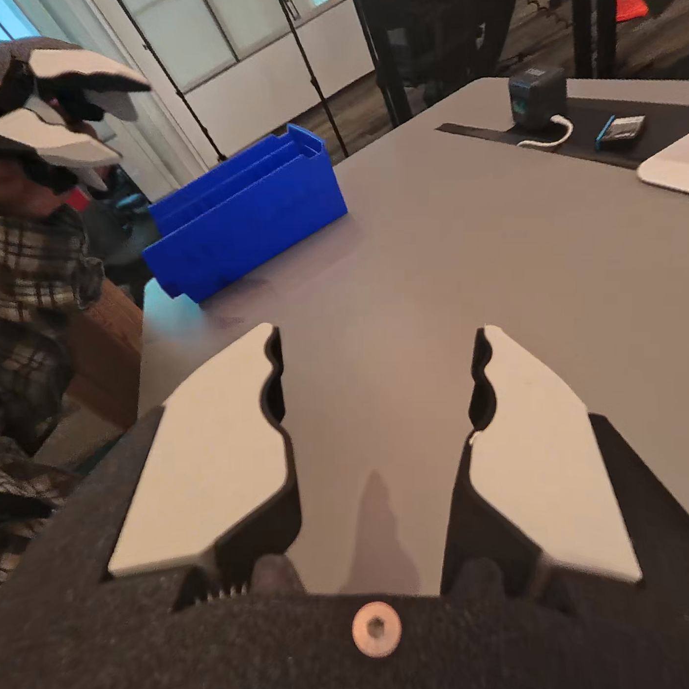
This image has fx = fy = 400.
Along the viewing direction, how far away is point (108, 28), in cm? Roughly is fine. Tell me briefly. Point (108, 28) sits about 386cm away.
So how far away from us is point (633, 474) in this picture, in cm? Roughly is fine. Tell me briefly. 7cm or so.
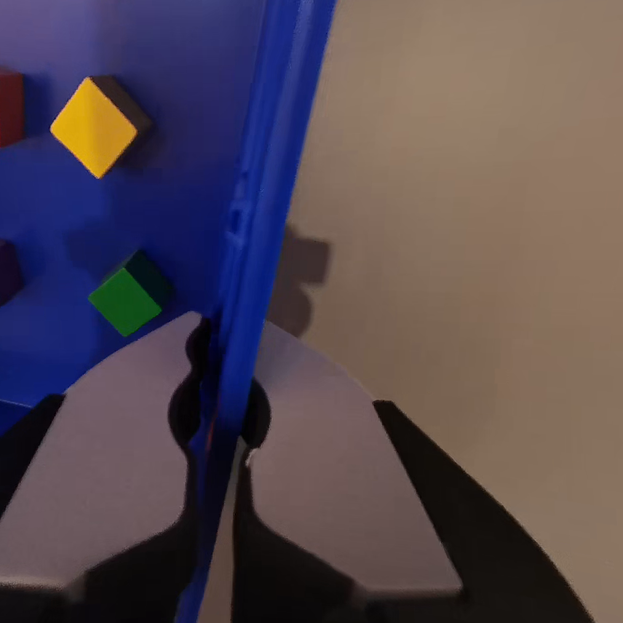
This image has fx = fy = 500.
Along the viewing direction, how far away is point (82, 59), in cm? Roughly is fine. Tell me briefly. Point (82, 59) sits about 15cm away.
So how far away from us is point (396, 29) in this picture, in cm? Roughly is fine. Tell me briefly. 16cm or so.
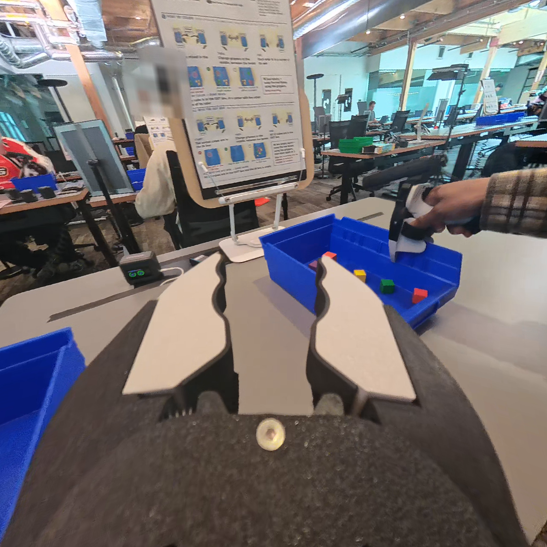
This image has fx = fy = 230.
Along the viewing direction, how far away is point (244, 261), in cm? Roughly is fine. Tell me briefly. Point (244, 261) sits about 60cm away.
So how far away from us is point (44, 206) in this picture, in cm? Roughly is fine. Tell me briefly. 135cm or so.
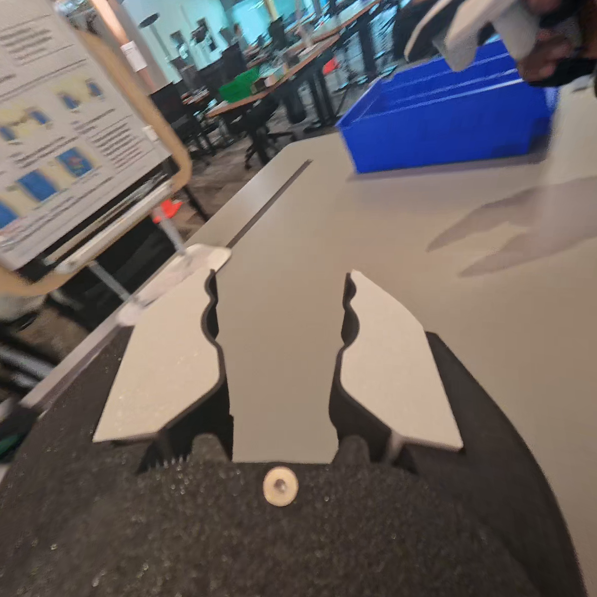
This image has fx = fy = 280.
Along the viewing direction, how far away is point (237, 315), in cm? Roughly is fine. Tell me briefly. Point (237, 315) sits about 42cm away.
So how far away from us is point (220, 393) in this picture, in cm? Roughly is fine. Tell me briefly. 7cm or so.
